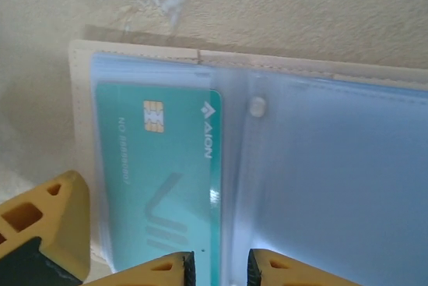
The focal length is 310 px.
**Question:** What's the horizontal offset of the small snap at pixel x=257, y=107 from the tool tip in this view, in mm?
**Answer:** 11 right

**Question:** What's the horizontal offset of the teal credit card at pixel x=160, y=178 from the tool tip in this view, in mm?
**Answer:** 24 left

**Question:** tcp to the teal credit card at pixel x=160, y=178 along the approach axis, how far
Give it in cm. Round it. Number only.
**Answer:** 3

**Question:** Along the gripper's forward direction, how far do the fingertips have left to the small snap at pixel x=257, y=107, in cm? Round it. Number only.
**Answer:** 3

